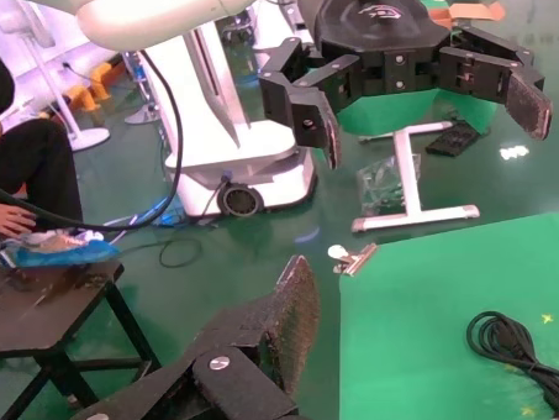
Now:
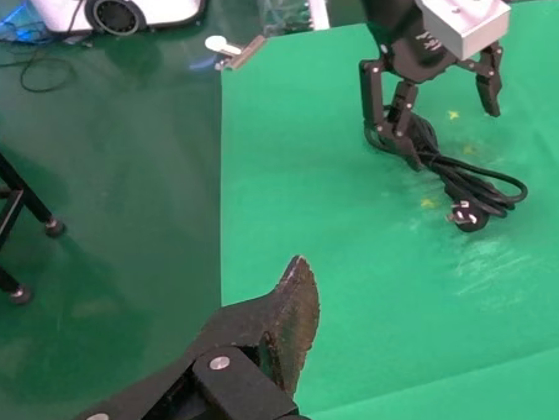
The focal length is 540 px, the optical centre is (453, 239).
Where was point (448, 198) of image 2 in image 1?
[548, 407]
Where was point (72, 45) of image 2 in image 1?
[203, 226]
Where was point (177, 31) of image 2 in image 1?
[288, 211]
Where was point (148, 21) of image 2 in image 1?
[266, 204]
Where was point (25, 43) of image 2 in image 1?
[167, 226]
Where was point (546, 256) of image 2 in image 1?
out of view
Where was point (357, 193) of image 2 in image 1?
[461, 399]
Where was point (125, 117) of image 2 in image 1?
[239, 289]
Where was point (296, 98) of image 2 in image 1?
[405, 303]
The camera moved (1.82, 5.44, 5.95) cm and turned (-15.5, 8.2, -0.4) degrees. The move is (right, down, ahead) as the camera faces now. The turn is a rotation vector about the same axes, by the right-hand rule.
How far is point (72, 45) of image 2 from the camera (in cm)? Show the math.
Match in image 1: (203, 226)
Lens distortion: too large to triangulate
Depth: about 183.9 cm
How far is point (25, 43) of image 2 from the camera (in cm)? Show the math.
Match in image 1: (167, 226)
Lens distortion: too large to triangulate
Depth: about 182.6 cm
